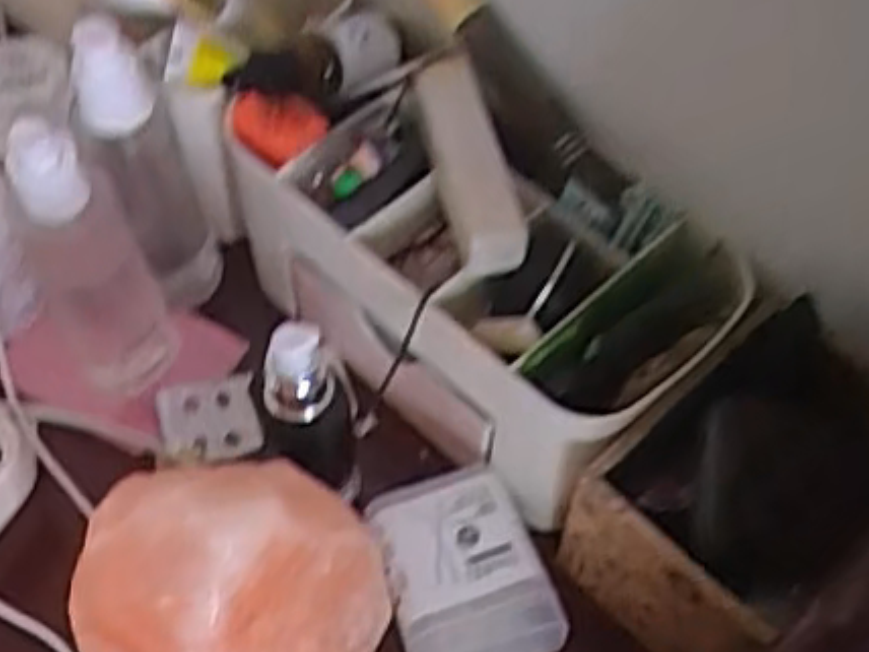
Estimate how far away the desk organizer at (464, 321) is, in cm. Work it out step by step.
Endpoints: (228, 129), (598, 454)
Real size: about 22.0 cm
Apparent size = sqrt((598 - 228)^2 + (454 - 129)^2) = 492 px
Focal length: about 1190 px
Distance from the camera = focal length * real size / apparent size = 1190 * 22.0 / 492 = 53.2 cm
